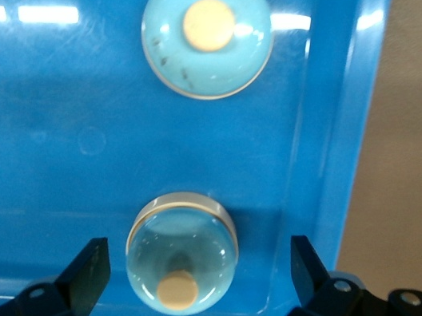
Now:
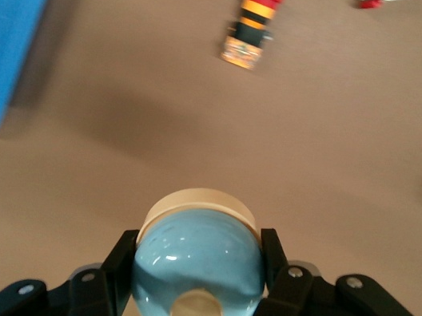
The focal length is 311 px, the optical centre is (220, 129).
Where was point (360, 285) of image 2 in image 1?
on the gripper
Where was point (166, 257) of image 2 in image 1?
moved
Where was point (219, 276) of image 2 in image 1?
moved
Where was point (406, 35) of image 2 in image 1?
out of view
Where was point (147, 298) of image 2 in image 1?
moved
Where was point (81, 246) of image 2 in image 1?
out of view
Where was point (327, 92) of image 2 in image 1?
out of view
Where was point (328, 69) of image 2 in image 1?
out of view
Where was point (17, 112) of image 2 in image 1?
hidden
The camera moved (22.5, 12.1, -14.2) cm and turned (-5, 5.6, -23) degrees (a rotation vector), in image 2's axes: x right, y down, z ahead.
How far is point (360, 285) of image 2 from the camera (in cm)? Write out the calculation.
Match in image 1: it moves with the camera, so can't triangulate
Estimated depth ≈ 10.1 cm
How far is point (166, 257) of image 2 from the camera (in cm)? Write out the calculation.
Match in image 1: it moved, so can't triangulate
Estimated depth ≈ 12.2 cm
